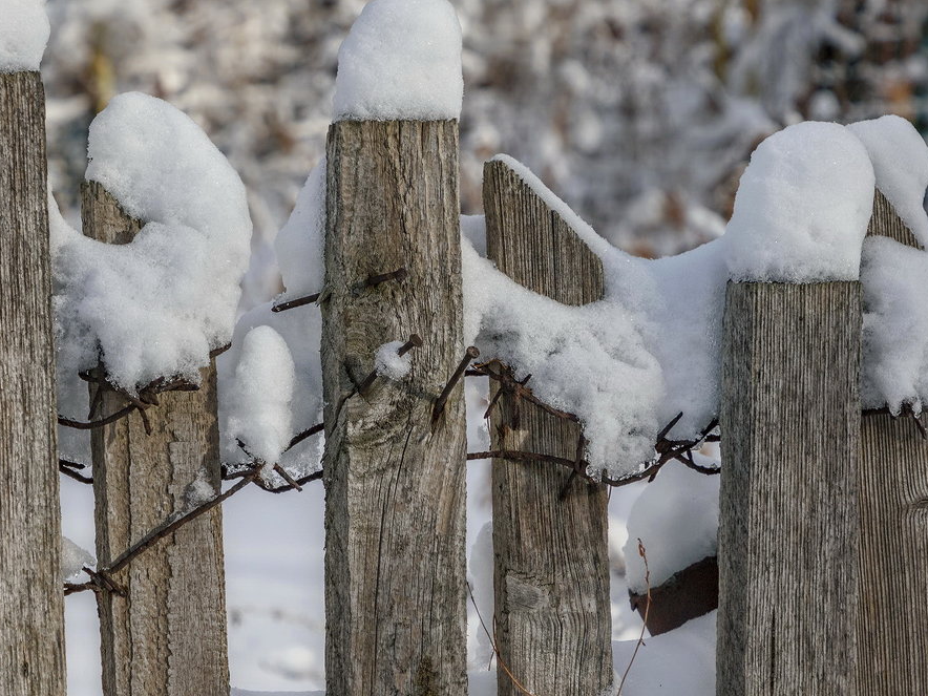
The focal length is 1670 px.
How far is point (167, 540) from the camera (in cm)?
59.3
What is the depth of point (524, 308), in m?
0.611
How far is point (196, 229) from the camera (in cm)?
59.4
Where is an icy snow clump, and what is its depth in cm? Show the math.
Location: (164, 257)
Edge pixels: (131, 387), (174, 108)
Apparent size = sqrt((174 - 131)^2 + (387 - 108)^2) = 282 px
True size ≈ 10.0 cm
Distance = focal length * true size / apparent size = 1670 * 10.0 / 282 = 59.2 cm
